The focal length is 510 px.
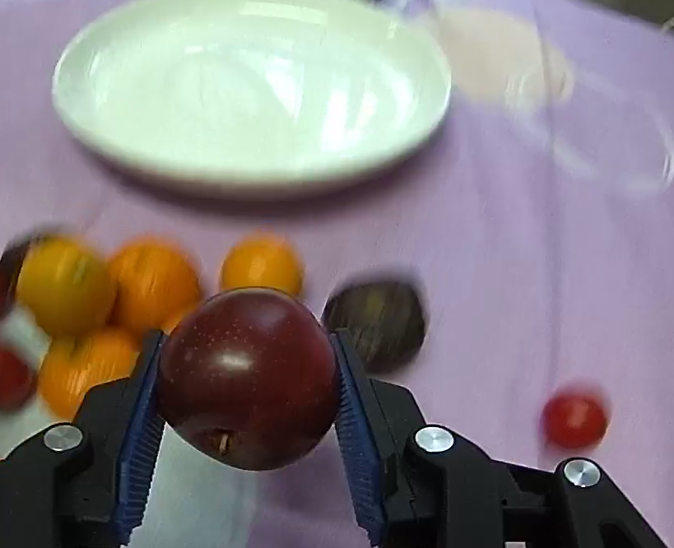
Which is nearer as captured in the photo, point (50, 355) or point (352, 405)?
point (352, 405)

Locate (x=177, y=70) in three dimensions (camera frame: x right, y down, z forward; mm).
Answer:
(-111, -144, 325)

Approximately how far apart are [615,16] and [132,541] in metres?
0.653

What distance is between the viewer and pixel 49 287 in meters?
0.152

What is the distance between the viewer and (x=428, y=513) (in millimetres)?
69

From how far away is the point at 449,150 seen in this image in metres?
0.309

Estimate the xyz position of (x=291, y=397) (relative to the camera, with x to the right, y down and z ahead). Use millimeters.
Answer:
(-8, 23, 94)

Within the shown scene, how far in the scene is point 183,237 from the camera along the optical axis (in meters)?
0.243

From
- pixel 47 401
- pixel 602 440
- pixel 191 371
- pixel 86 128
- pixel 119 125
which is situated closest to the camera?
pixel 191 371

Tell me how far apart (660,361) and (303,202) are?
0.700 ft

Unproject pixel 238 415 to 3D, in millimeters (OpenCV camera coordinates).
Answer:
(-18, 27, 92)

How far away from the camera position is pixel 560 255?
0.863 ft

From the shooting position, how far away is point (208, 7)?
1.191 ft

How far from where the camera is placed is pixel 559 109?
1.128 feet

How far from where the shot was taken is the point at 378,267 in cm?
24.8

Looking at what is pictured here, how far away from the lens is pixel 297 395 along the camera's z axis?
0.095 m

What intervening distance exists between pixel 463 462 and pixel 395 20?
354 millimetres

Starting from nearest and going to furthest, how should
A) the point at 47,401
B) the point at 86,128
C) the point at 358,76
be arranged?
the point at 47,401 < the point at 86,128 < the point at 358,76

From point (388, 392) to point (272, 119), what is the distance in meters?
0.240

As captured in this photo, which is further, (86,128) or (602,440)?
(86,128)

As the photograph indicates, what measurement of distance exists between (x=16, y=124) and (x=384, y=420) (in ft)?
1.040

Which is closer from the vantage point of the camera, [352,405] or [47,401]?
[352,405]

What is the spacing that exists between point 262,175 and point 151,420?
0.495 feet
